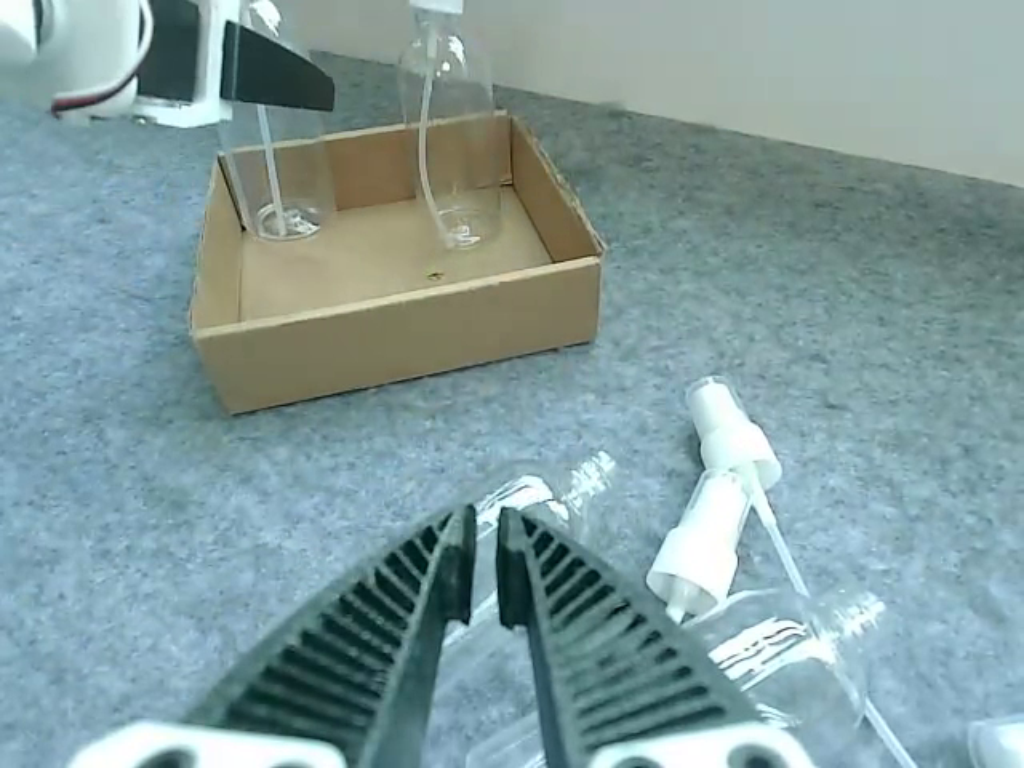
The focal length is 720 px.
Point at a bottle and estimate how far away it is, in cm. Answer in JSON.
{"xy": [445, 88], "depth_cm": 31.0}
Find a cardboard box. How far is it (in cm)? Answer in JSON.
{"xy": [468, 311], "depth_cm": 27.6}
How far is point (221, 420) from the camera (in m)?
0.28
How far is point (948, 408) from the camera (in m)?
0.27
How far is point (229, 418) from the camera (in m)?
0.28
